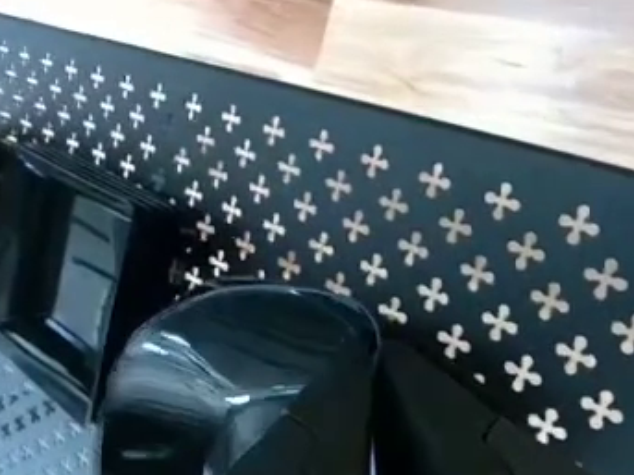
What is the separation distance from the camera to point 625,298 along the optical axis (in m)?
0.109

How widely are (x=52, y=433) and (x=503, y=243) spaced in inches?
7.03

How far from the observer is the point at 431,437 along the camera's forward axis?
0.070 metres

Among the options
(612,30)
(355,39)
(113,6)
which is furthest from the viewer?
(113,6)

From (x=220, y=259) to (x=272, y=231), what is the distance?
0.067 feet

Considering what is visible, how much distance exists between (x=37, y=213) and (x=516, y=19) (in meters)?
0.205

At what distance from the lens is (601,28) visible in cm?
23.9

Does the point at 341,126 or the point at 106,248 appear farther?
the point at 106,248

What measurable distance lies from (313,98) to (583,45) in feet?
0.486

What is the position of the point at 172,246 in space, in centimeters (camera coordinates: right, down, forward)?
(-4.0, 0.3, 16.9)

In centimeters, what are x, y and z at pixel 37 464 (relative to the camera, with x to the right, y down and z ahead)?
(-10.5, 8.5, 22.1)

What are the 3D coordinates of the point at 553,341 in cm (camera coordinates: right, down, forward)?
(4.7, 2.1, 11.7)

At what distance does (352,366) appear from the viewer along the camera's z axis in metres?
0.090

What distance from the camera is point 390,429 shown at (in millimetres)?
87

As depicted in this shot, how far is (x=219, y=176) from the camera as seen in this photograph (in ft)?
0.560

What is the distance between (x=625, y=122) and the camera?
23.3 cm

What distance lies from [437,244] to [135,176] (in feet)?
0.345

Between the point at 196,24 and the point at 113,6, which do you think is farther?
the point at 113,6

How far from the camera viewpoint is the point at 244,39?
0.350m

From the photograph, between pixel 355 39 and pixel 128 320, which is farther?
pixel 355 39

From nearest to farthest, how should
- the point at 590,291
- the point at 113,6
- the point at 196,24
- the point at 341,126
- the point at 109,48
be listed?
the point at 590,291 < the point at 341,126 < the point at 109,48 < the point at 196,24 < the point at 113,6

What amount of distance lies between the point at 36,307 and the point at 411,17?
0.209 m

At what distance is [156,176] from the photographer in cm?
18.6
